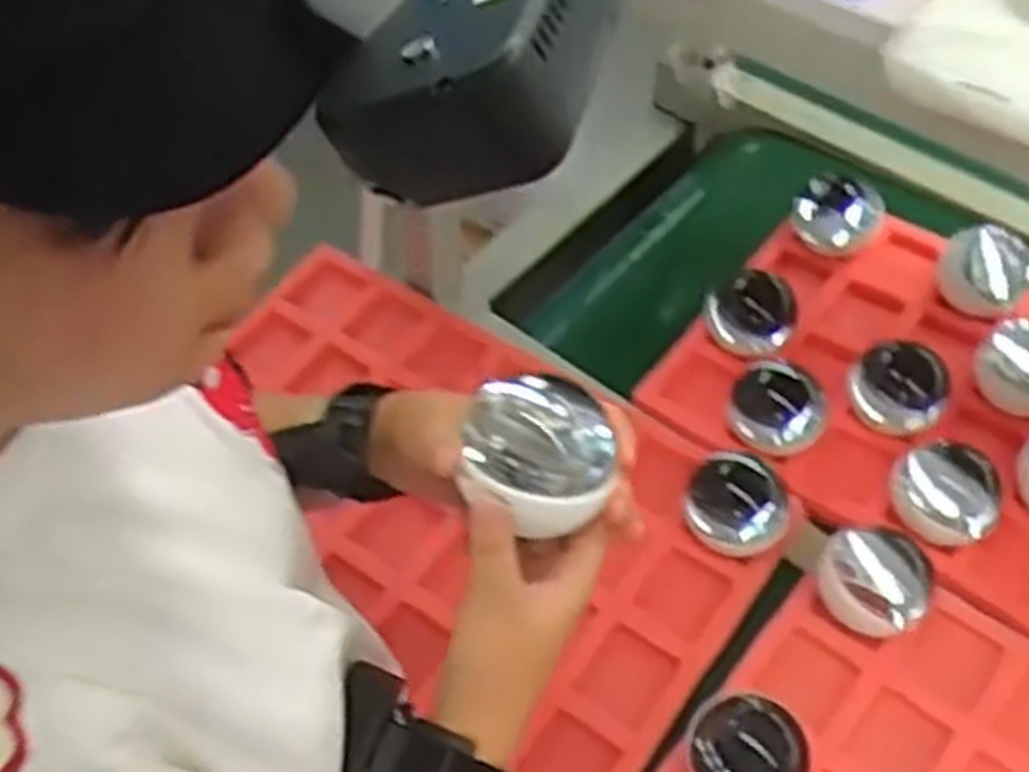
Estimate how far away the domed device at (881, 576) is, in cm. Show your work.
Opposite edges: (815, 580), (934, 580)
Real span ≈ 8.3 cm
Span in the image = 934 - 815 = 119 px
Focal length ≈ 1170 px
Distance from the camera = focal length · real span / span in the image = 1170 · 8.3 / 119 = 81.6 cm
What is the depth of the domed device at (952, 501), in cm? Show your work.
Opposite edges: (889, 494), (1001, 494)
Real span ≈ 8.5 cm
Span in the image = 1001 - 889 = 112 px
Distance from the camera = focal length · real span / span in the image = 1170 · 8.5 / 112 = 88.8 cm
